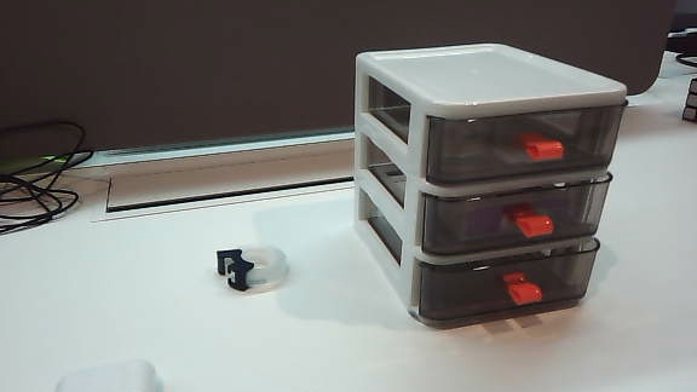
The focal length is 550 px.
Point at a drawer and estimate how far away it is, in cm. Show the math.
Pixel: (481, 290)
Endpoints: (420, 297), (590, 273)
Size in pixels = sqrt((590 - 420)**2 + (297 - 273)**2) = 172 px
Physical size ~ 12.0 cm
Distance = focal length * physical size / size in pixels = 550 * 12.0 / 172 = 38.4 cm
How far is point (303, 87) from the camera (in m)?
0.673
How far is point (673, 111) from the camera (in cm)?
82.1
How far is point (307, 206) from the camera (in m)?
0.542
